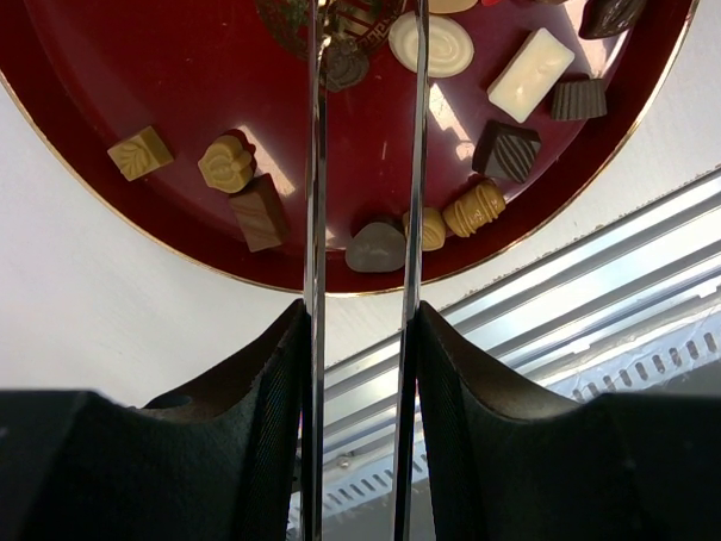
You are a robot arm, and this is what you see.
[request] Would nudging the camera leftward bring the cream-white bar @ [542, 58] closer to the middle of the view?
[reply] no
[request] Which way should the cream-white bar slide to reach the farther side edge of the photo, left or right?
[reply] left
